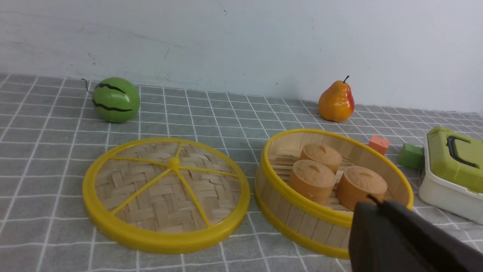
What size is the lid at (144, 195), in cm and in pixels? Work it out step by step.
Real size ≈ 21.2 cm
Edge pixels: (83, 195), (249, 195)
Size in the image = 249 − 83 = 166 px
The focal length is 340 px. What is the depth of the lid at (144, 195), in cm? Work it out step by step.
Depth = focal length × real size / size in the image = 340 × 21.2 / 166 = 43.4 cm
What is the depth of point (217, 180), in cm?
47.2
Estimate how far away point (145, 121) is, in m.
0.618
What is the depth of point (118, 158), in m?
0.462
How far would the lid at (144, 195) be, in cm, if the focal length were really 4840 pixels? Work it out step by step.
Depth = focal length × real size / size in the image = 4840 × 21.2 / 166 = 618.1 cm
